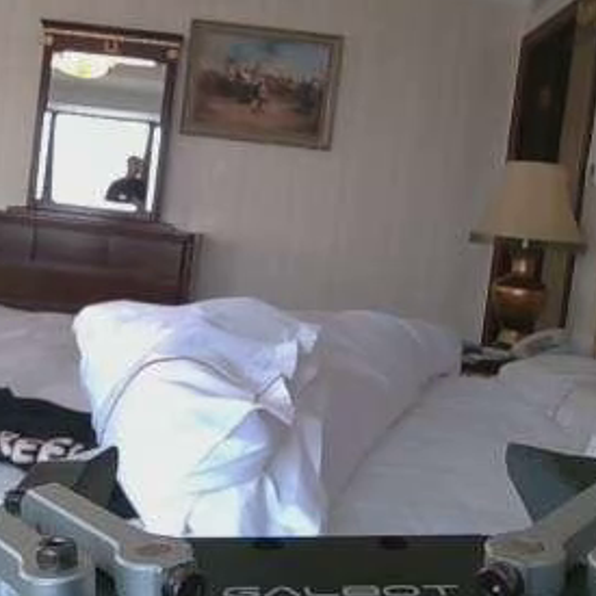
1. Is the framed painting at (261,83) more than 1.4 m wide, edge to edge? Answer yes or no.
no
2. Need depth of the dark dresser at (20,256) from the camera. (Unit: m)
Approximately 4.0 m.
